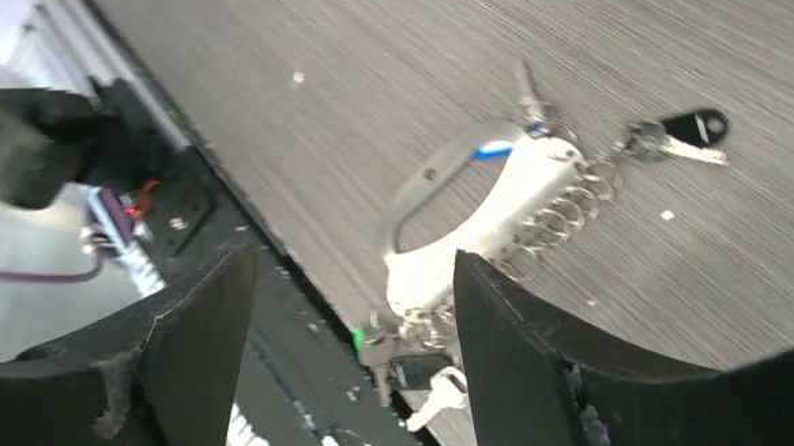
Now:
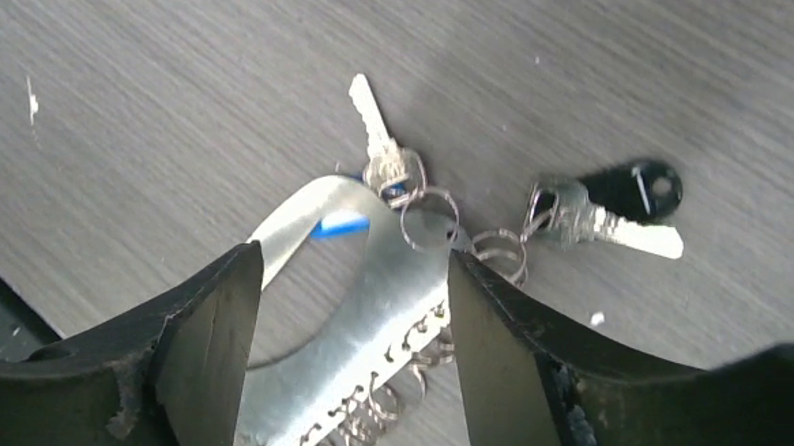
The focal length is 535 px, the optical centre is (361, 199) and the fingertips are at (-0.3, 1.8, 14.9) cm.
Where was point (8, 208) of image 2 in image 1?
[262, 144]
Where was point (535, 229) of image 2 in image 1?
[627, 154]
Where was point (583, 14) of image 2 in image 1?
[666, 23]
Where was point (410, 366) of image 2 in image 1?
[527, 248]
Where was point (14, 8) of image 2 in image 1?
[300, 21]
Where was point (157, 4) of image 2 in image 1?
[395, 19]
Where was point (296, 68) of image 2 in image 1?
[478, 56]
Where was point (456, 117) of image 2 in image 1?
[580, 84]
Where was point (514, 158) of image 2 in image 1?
[615, 108]
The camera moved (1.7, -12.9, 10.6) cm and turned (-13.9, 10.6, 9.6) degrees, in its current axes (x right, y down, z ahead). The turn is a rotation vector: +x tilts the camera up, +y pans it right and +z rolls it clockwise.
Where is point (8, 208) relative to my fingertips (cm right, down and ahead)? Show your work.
Match in image 1: (262, 144)
Lens distortion: small
With the camera's turn undone = (262, 144) rotated by (13.9, -10.6, -9.6) degrees = (125, 28)
Disparity in y = 28 - 208 = -180 px
Pixels from centre = 28 - 199 = -171 px
Depth = (focal length * move down - pixels from centre * move ahead) / disparity = (535 * (-12.9) - (-171) * 10.6) / (-180) = (-6901.5 - (-1812.6)) / (-180) = -5088.9 / (-180) = 28.3 cm
Right of the camera ≈ -18.9 cm
Down from the camera ≈ 0.5 cm
Offset = (right, down, depth) - fingertips = (-18.9, 0.5, 28.3) - (-0.3, 1.8, 14.9) = (-18.6, -1.3, 13.4) cm
Would closing now pinch that exact spot? no
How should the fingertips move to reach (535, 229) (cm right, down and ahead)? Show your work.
Match in image 1: (627, 154)
Lens distortion: small
With the camera's turn undone = (627, 154) rotated by (13.9, -10.6, -9.6) degrees = (503, -10)
Disparity in y = -10 - 229 = -239 px
Pixels from centre = -10 - 199 = -209 px
Depth = (focal length * move down - pixels from centre * move ahead) / disparity = (535 * (-12.9) - (-209) * 10.6) / (-239) = (-6901.5 - (-2215.4)) / (-239) = -4686.1 / (-239) = 19.6 cm
Right of the camera = (x - centre x) * depth / focal length = (535 - 361) * 19.6 / 535 = 6.4 cm
Down from the camera = (y - centre y) * depth / focal length = (229 - 199) * 19.6 / 535 = 1.1 cm
Offset = (right, down, depth) - fingertips = (6.4, 1.1, 19.6) - (-0.3, 1.8, 14.9) = (6.7, -0.7, 4.7) cm
Would closing now pinch that exact spot? no
